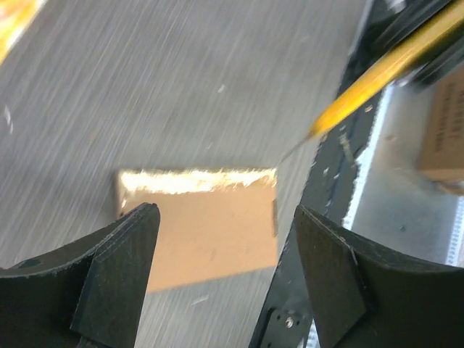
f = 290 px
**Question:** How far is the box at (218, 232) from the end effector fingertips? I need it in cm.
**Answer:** 20.3

